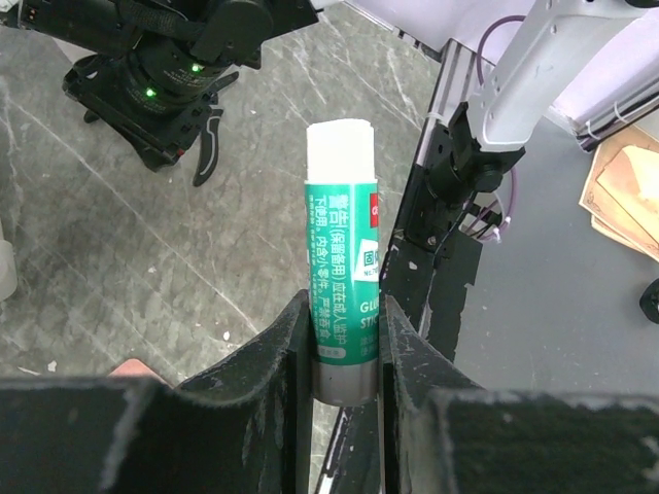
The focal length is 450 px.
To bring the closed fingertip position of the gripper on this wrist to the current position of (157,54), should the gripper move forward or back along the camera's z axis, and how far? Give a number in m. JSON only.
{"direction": "forward", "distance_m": 0.156}

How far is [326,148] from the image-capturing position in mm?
110

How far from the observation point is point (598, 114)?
725 millimetres

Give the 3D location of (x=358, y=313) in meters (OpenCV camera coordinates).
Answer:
(0.008, 0.017, 0.115)

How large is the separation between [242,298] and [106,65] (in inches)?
9.25

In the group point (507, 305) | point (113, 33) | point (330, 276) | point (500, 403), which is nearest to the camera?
point (500, 403)

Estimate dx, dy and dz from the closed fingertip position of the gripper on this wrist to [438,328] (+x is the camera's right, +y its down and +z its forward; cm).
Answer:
(12.3, 8.0, 37.3)

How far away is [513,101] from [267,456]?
16.18 inches

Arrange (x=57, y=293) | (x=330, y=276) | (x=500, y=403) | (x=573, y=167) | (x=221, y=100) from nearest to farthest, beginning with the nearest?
1. (x=500, y=403)
2. (x=330, y=276)
3. (x=57, y=293)
4. (x=221, y=100)
5. (x=573, y=167)

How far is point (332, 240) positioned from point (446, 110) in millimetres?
612

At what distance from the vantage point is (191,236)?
1.531ft

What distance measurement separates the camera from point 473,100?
459 mm

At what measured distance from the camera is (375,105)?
0.616 m

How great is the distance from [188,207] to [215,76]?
0.621 ft

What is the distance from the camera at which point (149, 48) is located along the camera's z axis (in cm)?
30.7

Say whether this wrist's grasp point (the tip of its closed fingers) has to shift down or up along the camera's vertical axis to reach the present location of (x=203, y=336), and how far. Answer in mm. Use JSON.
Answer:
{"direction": "down", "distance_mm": 67}

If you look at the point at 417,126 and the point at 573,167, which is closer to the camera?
the point at 417,126

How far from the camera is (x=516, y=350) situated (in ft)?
1.817

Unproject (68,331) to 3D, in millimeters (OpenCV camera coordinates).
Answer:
(-225, 74, 403)

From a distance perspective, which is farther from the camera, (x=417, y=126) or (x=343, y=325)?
(x=417, y=126)

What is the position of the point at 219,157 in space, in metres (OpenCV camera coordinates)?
(-0.121, -0.099, 0.508)

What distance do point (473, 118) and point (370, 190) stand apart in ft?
1.299

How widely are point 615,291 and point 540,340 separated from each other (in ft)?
0.632

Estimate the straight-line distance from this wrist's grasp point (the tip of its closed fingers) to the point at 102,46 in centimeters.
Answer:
24.5

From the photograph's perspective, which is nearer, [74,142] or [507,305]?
[74,142]

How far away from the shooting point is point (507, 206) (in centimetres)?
63.4

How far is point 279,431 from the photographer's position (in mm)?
82
